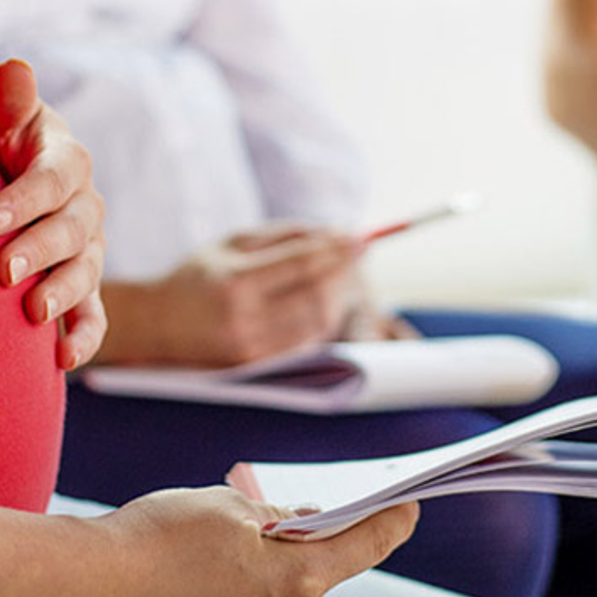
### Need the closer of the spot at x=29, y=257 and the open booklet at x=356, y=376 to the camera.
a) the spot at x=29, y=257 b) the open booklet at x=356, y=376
a

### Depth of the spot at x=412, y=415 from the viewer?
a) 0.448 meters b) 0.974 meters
b

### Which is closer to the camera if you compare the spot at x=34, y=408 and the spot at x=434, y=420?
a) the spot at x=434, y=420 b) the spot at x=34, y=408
b

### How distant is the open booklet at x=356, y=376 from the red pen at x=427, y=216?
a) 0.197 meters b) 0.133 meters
b

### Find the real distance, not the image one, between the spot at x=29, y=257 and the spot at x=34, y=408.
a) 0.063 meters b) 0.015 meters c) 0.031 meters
a

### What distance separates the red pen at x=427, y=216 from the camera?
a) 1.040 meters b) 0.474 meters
a

